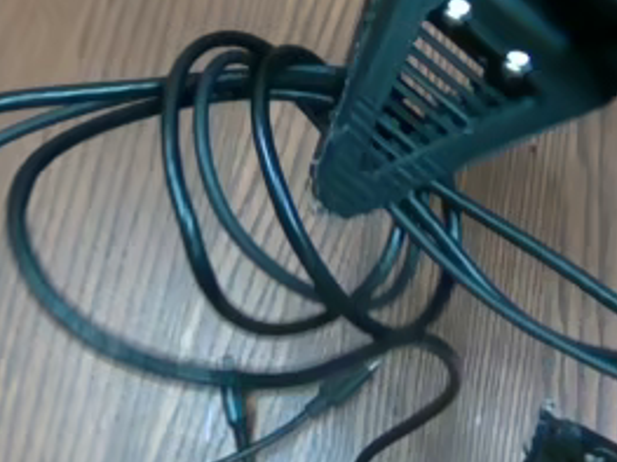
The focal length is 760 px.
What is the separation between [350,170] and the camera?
21.6cm

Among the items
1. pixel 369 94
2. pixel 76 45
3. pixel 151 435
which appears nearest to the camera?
pixel 369 94

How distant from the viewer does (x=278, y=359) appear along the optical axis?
378 millimetres

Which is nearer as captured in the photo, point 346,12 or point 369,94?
point 369,94

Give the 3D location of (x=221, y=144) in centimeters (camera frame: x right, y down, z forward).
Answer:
(-4.9, -4.8, 41.8)

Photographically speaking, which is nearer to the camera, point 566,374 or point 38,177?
point 566,374

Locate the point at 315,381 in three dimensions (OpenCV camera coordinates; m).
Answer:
(0.002, 0.071, 0.374)

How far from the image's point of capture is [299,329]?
381 millimetres

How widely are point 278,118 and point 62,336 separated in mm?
165

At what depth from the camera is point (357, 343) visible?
1.245ft

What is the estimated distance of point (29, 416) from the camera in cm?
37.2

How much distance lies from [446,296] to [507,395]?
0.165ft

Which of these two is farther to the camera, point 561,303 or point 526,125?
point 561,303

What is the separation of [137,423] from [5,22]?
0.26 metres

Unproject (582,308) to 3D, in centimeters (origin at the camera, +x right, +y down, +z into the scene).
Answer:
(12.3, 3.5, 38.2)

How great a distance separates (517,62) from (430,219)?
5.0 centimetres

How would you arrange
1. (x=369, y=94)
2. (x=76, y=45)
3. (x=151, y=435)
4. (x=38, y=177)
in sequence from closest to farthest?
(x=369, y=94), (x=151, y=435), (x=38, y=177), (x=76, y=45)

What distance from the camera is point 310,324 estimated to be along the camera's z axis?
381mm

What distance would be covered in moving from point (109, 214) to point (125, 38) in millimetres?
113

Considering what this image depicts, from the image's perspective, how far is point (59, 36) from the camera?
44.6 cm

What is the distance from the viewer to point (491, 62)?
0.20 meters

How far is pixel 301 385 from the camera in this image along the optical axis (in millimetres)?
374

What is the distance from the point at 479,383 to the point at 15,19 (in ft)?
1.11
